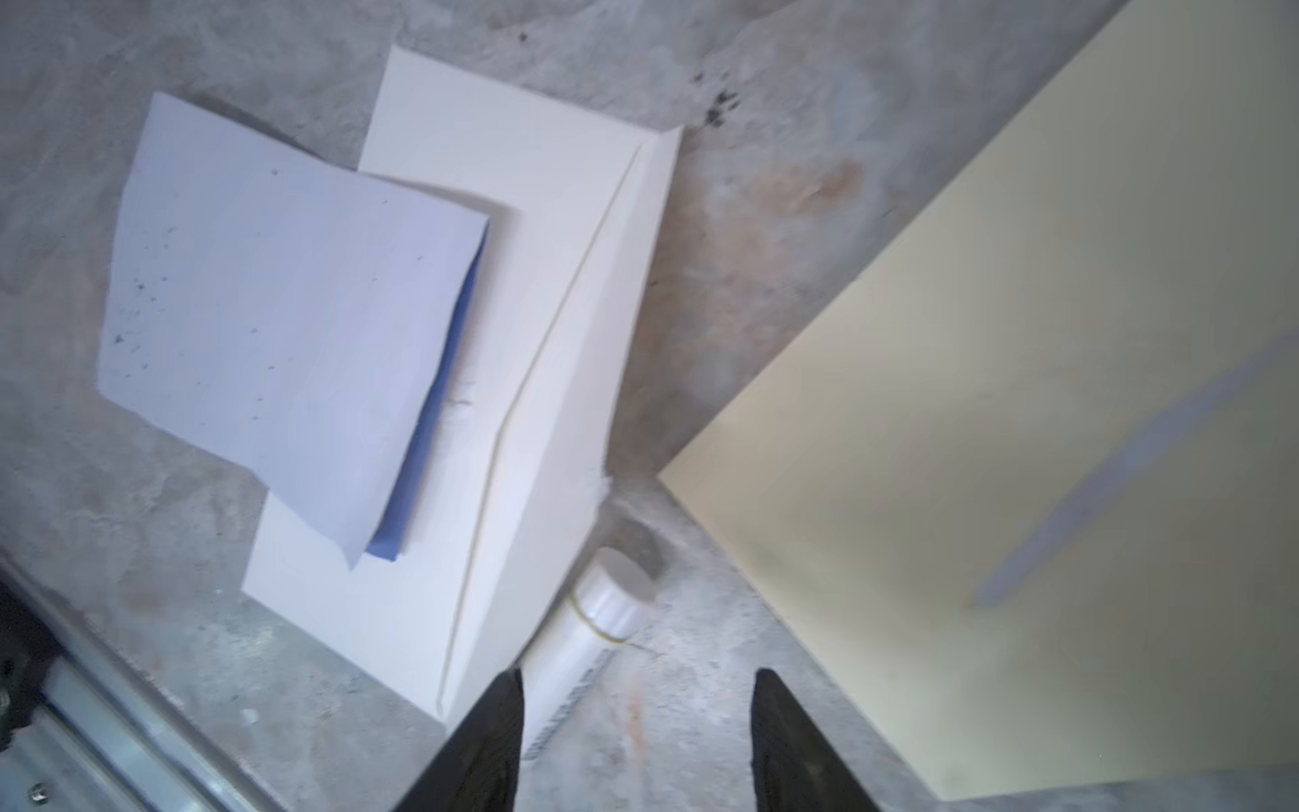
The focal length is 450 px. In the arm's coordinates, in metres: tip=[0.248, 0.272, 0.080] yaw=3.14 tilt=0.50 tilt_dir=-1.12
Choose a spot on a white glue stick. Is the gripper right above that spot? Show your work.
White glue stick: pixel (597, 633)
Where the gripper would land: (663, 592)
Gap right in the image ≈ -0.018 m
Gap up in the image ≈ -0.008 m
Image right, in the arm's axes = (cos(yaw), sin(yaw)) = (cos(3.14), sin(3.14)) = (-1.000, 0.002)
Image up, in the arm's axes = (-sin(yaw), cos(yaw)) = (-0.002, -1.000)
Move = gap right × image right + gap up × image up = -0.018 × (-1.000, 0.002) + (-0.008) × (-0.002, -1.000) = (0.018, 0.008) m
Goal = tip + move = (0.248, 0.272) + (0.018, 0.008) = (0.266, 0.280) m
Distance to move = √(0.018² + 0.008²) = 0.01970 m
Lined up (within 0.02 m)? 0.01970 < 0.02, so yes
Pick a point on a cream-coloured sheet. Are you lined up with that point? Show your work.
Cream-coloured sheet: pixel (1019, 352)
Where the gripper would land: (663, 592)
Gap right in the image ≈ 0.105 m
Gap up in the image ≈ 0.072 m
Image right, in the arm's axes = (cos(yaw), sin(yaw)) = (cos(3.14), sin(3.14)) = (-1.000, 0.002)
Image up, in the arm's axes = (-sin(yaw), cos(yaw)) = (-0.002, -1.000)
Move = gap right × image right + gap up × image up = 0.105 × (-1.000, 0.002) + 0.072 × (-0.002, -1.000) = (-0.105, -0.072) m
Goal = tip + move = (0.248, 0.272) + (-0.105, -0.072) = (0.143, 0.200) m
Distance to move = √((-0.105)² + (-0.072)²) = 0.127 m
Lined up (within 0.02 m)? 0.127 ≥ 0.02, so no
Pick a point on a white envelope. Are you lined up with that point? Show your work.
White envelope: pixel (506, 210)
Where the gripper would land: (663, 592)
Gap right in the image ≈ -0.057 m
Gap up in the image ≈ 0.126 m
Image right, in the arm's axes = (cos(yaw), sin(yaw)) = (cos(3.14), sin(3.14)) = (-1.000, 0.002)
Image up, in the arm's axes = (-sin(yaw), cos(yaw)) = (-0.002, -1.000)
Move = gap right × image right + gap up × image up = -0.057 × (-1.000, 0.002) + 0.126 × (-0.002, -1.000) = (0.057, -0.126) m
Goal = tip + move = (0.248, 0.272) + (0.057, -0.126) = (0.305, 0.146) m
Distance to move = √(0.057² + (-0.126)²) = 0.138 m
Lined up (within 0.02 m)? 0.138 ≥ 0.02, so no
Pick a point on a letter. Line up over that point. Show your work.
Letter: pixel (281, 317)
Where the gripper would land: (663, 592)
Gap right in the image ≈ -0.156 m
Gap up in the image ≈ 0.096 m
Image right, in the arm's axes = (cos(yaw), sin(yaw)) = (cos(3.14), sin(3.14)) = (-1.000, 0.002)
Image up, in the arm's axes = (-sin(yaw), cos(yaw)) = (-0.002, -1.000)
Move = gap right × image right + gap up × image up = -0.156 × (-1.000, 0.002) + 0.096 × (-0.002, -1.000) = (0.156, -0.096) m
Goal = tip + move = (0.248, 0.272) + (0.156, -0.096) = (0.404, 0.176) m
Distance to move = √(0.156² + (-0.096)²) = 0.183 m
Lined up already (within 0.02 m)? 0.183 ≥ 0.02, so no
